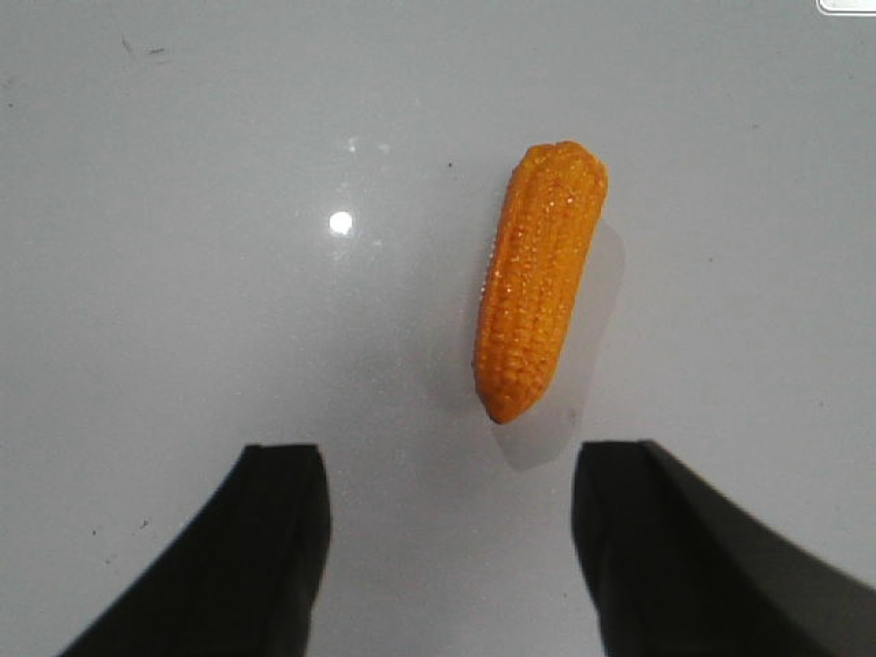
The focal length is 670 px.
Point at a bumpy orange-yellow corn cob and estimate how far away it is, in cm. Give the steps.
Pixel: (557, 188)
Opposite edges: (491, 417), (570, 142)
Size in the image = √((570 − 491)² + (417 − 142)²) = 286 px
Actual size ≈ 13.5 cm
Distance = focal length × actual size ÷ size in the image = 670 × 13.5 ÷ 286 = 31.6 cm
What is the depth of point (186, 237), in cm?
36.2
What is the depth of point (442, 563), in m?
0.291
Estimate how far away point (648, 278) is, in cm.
33.4
